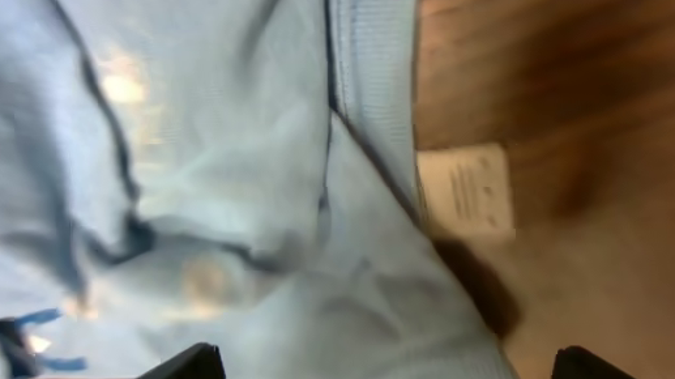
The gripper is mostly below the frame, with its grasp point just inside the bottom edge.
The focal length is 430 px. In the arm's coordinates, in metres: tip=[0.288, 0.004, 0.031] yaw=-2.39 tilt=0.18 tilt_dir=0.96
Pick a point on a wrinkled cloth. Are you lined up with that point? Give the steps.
Wrinkled cloth: pixel (195, 141)
Spot straight below the gripper: (407, 281)
Offset right in the image ≈ -0.058 m
Offset up in the image ≈ 0.039 m
Image right, in the arm's axes = (cos(yaw), sin(yaw)) = (cos(-2.39), sin(-2.39)) = (-0.731, -0.683)
Image up, in the arm's axes = (-sin(yaw), cos(yaw)) = (0.683, -0.731)
Move = offset right × image right + offset up × image up = -0.058 × (-0.731, -0.683) + 0.039 × (0.683, -0.731) = (0.069, 0.011) m
Goal = tip + move = (0.288, 0.004) + (0.069, 0.011) = (0.357, 0.015) m
Distance to move = √(0.069² + 0.011²) = 0.070 m
Lined up (within 0.02 m)? 0.070 ≥ 0.02, so no
